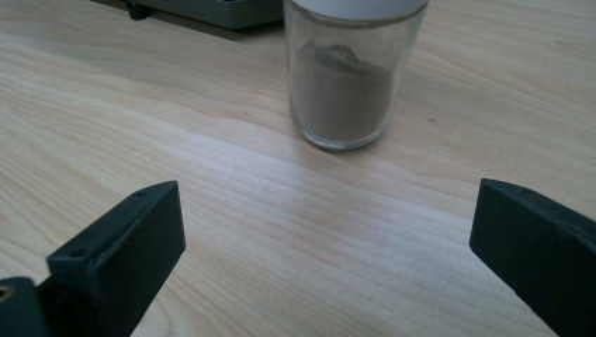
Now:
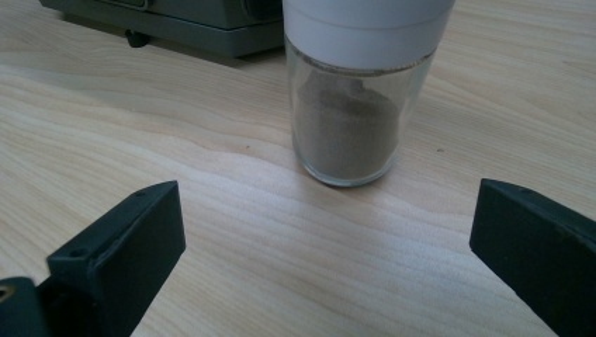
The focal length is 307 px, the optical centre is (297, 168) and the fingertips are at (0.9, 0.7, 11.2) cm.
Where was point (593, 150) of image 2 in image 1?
[579, 123]
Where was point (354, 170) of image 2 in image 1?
[348, 131]
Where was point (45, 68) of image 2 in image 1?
[46, 37]
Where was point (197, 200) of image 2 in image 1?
[196, 161]
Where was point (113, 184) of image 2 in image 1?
[114, 145]
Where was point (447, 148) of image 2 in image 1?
[439, 118]
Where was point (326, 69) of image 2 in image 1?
[323, 21]
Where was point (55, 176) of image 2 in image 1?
[57, 137]
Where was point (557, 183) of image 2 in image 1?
[542, 152]
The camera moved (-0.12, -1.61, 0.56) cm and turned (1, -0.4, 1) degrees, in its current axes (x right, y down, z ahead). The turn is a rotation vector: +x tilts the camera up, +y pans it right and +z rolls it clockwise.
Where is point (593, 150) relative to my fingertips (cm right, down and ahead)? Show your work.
In image 1: (579, 123)
Lens distortion: small
With the camera's turn undone = (579, 123) rotated by (-1, 0.4, -1) degrees = (581, 123)
Parallax in y = 123 − 150 = -27 px
Pixels from centre = 123 − 168 = -45 px
Depth = (focal length × move down − pixels from centre × move ahead) / parallax = (307 × (-1.61) − (-45) × 0.56) / (-27) = (-494.27 − (-25.2)) / (-27) = -469.07 / (-27) = 17.4 cm
Right of the camera ≈ 17.0 cm
Down from the camera ≈ -1.0 cm
From the fingertips = (right, down, depth) − fingertips = (17.0, -1.0, 17.4) − (0.9, 0.7, 11.2) = (16.1, -1.7, 6.2) cm
Between the fingers? no
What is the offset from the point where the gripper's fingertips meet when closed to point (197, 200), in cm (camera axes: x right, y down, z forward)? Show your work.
In image 1: (196, 161)
Lens distortion: small
With the camera's turn undone = (196, 161) rotated by (-1, 0.4, -1) degrees = (198, 168)
Parallax in y = 168 − 200 = -32 px
Pixels from centre = 168 − 168 = 0 px
Depth = (focal length × move down − pixels from centre × move ahead) / parallax = (307 × (-1.61) − 0 × 0.56) / (-32) = (-494.27 − 0) / (-32) = -494.27 / (-32) = 15.4 cm
Right of the camera = (x − centre x) × depth / focal length = (197 − 297) × 15.4 / 307 = -5.0 cm
Down from the camera = (y − centre y) × depth / focal length = (200 − 168) × 15.4 / 307 = 1.6 cm
From the fingertips = (right, down, depth) − fingertips = (-5.0, 1.6, 15.4) − (0.9, 0.7, 11.2) = (-5.9, 0.9, 4.2) cm
Between the fingers? no
